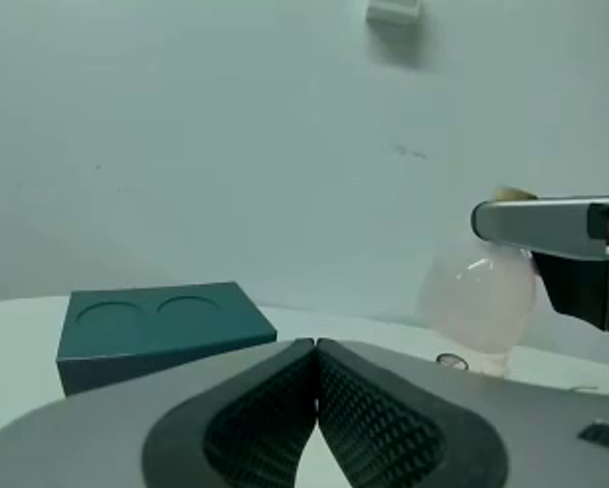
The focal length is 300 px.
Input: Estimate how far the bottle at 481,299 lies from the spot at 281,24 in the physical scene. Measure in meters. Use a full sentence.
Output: Between the spot at 281,24 and the bottle at 481,299, the distance is 0.521 m.
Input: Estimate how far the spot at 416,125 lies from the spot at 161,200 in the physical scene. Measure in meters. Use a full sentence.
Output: Between the spot at 161,200 and the spot at 416,125, the distance is 0.491 m.
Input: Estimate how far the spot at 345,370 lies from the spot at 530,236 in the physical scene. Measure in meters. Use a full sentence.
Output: Between the spot at 530,236 and the spot at 345,370, the distance is 0.134 m.
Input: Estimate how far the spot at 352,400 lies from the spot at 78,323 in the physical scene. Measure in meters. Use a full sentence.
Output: Between the spot at 78,323 and the spot at 352,400, the distance is 0.341 m.
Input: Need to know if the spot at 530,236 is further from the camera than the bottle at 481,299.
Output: no
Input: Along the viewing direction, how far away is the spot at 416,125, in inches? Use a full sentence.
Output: The spot at 416,125 is at a depth of 18.6 in.
